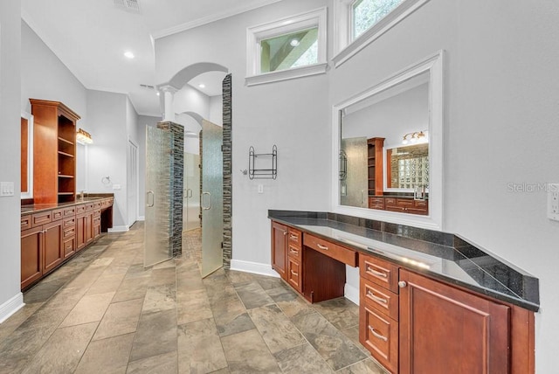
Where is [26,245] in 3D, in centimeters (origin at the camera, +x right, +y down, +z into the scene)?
(-273, 64, 268)

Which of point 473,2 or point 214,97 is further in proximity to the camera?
point 214,97

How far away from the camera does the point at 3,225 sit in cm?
213

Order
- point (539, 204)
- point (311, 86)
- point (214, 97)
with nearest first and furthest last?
point (539, 204)
point (311, 86)
point (214, 97)

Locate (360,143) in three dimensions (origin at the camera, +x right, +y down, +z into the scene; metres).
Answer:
(0.80, -0.43, 2.46)

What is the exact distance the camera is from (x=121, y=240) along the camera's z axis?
5.14 meters

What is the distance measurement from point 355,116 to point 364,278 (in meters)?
1.59

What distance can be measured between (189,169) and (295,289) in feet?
15.3

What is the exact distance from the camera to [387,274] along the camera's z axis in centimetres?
146

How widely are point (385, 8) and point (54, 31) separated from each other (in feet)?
15.5

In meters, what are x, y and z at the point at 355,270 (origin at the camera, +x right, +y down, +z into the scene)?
(0.77, 0.84, 2.49)

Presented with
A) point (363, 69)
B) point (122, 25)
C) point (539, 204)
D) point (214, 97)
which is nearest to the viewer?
point (539, 204)

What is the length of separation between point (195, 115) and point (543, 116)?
5.80 metres

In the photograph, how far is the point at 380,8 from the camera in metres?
2.24

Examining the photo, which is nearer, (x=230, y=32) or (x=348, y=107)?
(x=348, y=107)

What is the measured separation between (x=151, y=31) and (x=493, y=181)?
4625mm

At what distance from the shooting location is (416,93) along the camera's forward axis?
1.87 m

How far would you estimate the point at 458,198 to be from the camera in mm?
1536

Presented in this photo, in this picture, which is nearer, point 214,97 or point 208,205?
point 208,205

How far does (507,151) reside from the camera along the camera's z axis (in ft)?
3.55

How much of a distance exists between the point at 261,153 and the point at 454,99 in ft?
7.07

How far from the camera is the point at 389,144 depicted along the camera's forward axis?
2.11 m

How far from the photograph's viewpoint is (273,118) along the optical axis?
125 inches
